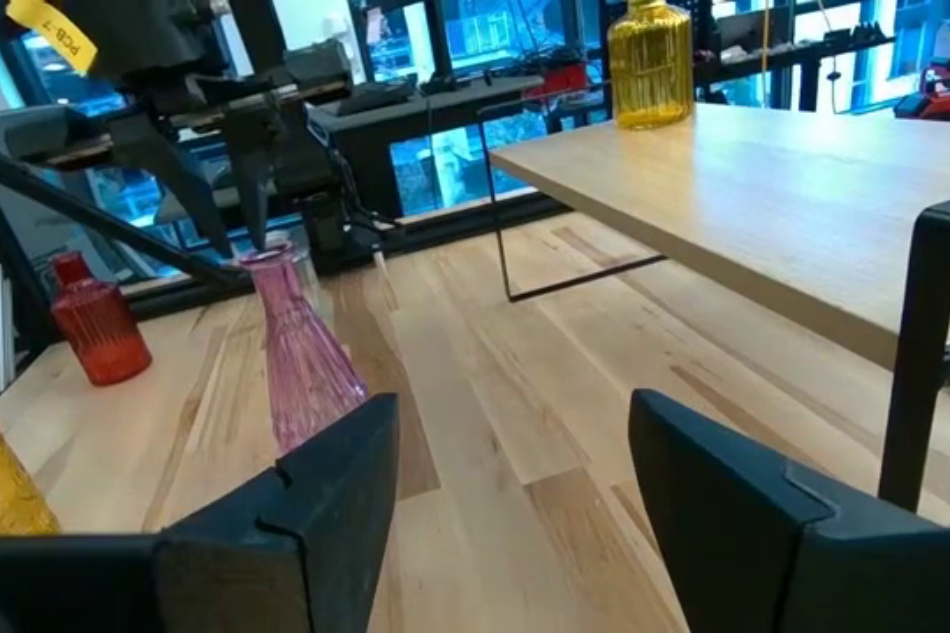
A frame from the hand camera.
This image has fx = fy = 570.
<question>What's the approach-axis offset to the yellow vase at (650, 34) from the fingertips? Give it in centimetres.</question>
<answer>around 36.4 cm</answer>
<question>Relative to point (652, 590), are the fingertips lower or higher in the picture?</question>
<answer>higher</answer>
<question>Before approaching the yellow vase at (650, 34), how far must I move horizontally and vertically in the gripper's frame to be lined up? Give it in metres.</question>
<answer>right: 0.125 m and up: 0.103 m</answer>
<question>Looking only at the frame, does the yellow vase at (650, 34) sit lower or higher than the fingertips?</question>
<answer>higher</answer>
